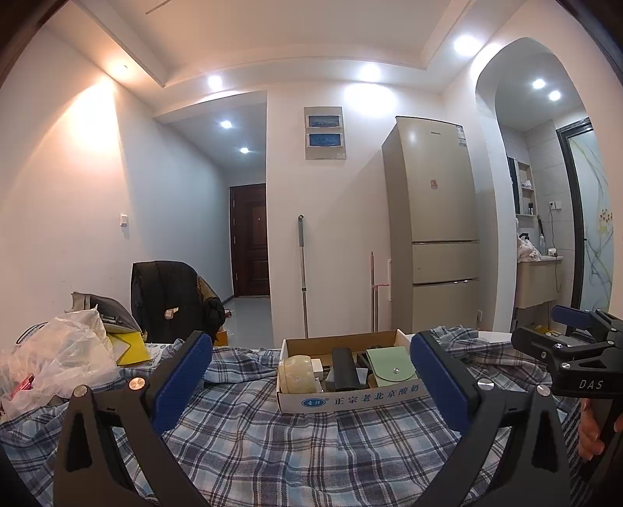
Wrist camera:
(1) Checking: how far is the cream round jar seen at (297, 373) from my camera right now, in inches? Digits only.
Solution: 11.6
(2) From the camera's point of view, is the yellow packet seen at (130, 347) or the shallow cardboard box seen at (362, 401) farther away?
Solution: yellow packet
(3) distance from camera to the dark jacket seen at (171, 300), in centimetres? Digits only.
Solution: 132.7
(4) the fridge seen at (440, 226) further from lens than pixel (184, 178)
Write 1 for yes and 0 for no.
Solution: 0
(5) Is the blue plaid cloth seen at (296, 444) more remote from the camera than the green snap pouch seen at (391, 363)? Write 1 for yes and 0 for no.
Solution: 0
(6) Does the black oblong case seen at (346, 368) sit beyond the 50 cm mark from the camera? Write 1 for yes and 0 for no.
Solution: 0
